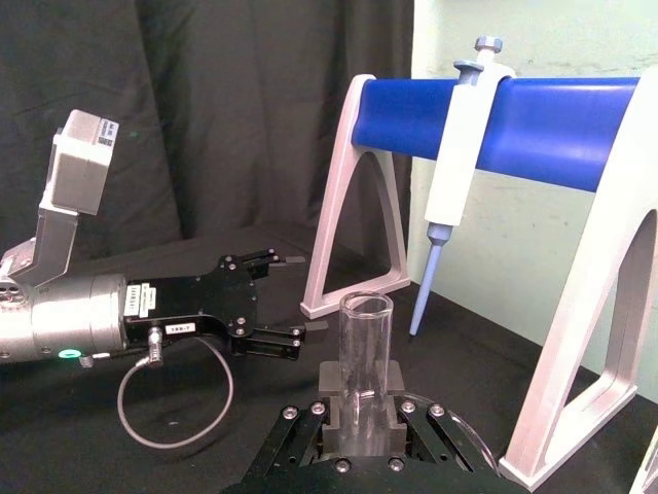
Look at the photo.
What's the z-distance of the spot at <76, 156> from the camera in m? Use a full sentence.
The camera depth at the spot at <76, 156> is 0.199 m.
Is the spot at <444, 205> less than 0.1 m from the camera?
Nope.
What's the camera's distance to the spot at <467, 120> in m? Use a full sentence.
The range from the camera to the spot at <467, 120> is 0.292 m.
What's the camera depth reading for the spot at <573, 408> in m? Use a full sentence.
The depth of the spot at <573, 408> is 0.348 m.
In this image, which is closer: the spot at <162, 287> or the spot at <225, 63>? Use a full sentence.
Comparing the spot at <162, 287> with the spot at <225, 63>, the nearer to the camera is the spot at <162, 287>.
